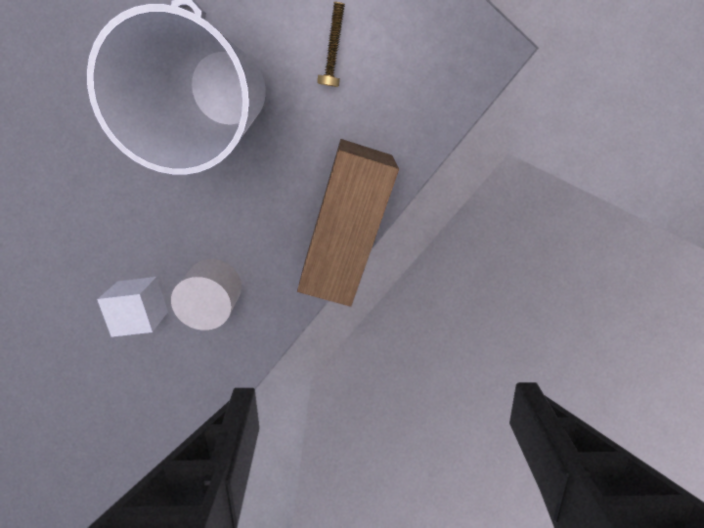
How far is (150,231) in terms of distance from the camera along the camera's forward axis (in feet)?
1.19

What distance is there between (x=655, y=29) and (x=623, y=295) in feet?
2.87

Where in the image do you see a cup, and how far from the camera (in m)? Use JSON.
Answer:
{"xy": [172, 89], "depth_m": 0.291}

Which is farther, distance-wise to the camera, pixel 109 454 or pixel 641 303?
pixel 641 303

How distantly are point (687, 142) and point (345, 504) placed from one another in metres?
1.23

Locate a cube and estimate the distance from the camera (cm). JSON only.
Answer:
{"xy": [133, 306], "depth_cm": 34.9}

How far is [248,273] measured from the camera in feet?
1.23

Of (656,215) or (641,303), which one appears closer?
(641,303)

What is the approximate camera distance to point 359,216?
0.978 ft

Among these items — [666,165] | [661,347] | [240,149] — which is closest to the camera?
[240,149]

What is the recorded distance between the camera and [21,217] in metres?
0.36

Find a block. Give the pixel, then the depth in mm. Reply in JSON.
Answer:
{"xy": [347, 222], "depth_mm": 300}

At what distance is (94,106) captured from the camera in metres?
0.22

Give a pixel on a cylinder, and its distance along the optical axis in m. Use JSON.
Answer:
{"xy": [206, 294], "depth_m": 0.343}

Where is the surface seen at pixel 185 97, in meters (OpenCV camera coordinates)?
(-0.112, -0.112, 0.307)

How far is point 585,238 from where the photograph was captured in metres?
0.74

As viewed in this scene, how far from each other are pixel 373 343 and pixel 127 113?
3.413 feet

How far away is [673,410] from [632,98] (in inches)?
38.76

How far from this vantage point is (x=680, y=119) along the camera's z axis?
1185mm

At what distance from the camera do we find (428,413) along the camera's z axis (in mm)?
817

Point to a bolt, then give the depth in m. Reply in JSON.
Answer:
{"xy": [332, 46], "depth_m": 0.302}

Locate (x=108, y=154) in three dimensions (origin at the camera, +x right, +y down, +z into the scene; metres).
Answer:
(-0.180, -0.081, 0.339)
